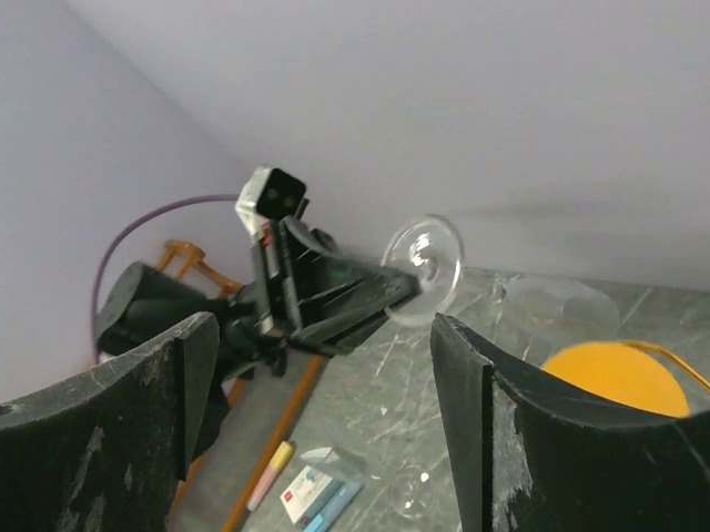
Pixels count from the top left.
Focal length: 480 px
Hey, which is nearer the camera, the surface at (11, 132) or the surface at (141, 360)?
The surface at (141, 360)
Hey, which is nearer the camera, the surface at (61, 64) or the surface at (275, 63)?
The surface at (275, 63)
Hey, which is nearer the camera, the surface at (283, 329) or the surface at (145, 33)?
The surface at (283, 329)
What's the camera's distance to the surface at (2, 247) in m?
0.677 m
